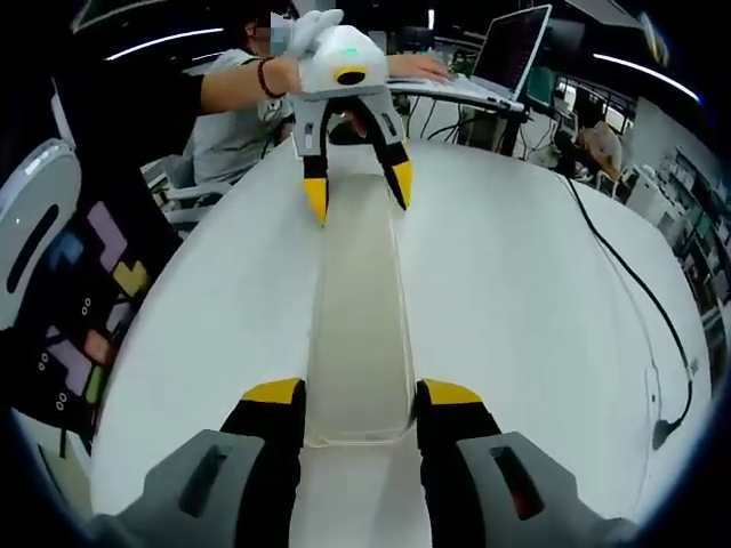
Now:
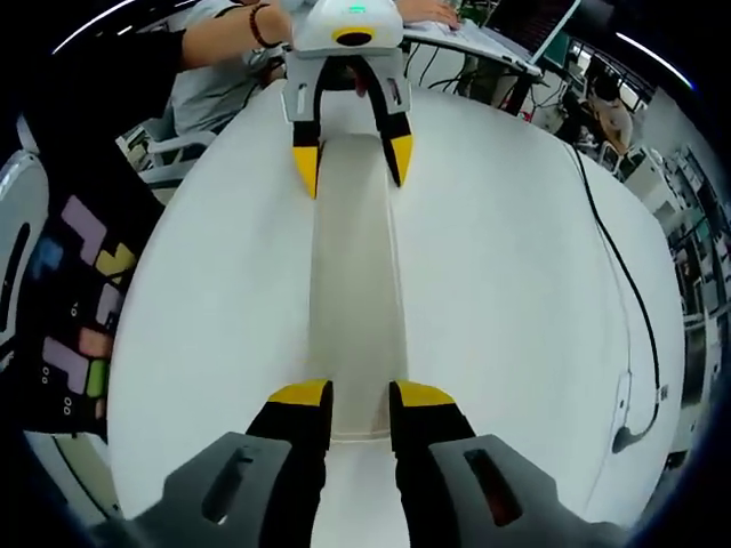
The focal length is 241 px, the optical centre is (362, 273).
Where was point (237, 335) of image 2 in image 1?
[238, 347]
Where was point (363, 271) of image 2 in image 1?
[368, 280]
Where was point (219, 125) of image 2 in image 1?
[236, 178]
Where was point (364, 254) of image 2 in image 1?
[369, 266]
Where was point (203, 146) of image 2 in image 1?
[221, 194]
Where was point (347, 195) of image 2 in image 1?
[353, 220]
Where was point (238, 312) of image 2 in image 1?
[242, 326]
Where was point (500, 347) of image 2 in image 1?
[516, 358]
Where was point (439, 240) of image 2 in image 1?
[442, 261]
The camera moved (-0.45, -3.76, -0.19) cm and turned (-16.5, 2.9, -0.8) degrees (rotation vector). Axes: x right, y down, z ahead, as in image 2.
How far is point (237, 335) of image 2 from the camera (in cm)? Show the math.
Match in image 1: (238, 347)
Lens distortion: too large to triangulate
Estimated depth ≈ 15.6 cm
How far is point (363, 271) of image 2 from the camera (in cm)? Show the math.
Match in image 1: (368, 280)
Lens distortion: small
Corrected for the turn = (368, 280) rotated by (16.5, -2.9, 0.8) degrees = (356, 209)
Shift in y = 209 − 271 = -62 px
Pixels from centre = 209 − 273 = -64 px
Depth = (focal length × move down − pixels from centre × move ahead) / shift = (241 × (-3.76) − (-64) × (-0.19)) / (-62) = (-906.16 − 12.16) / (-62) = -918.32 / (-62) = 14.8 cm
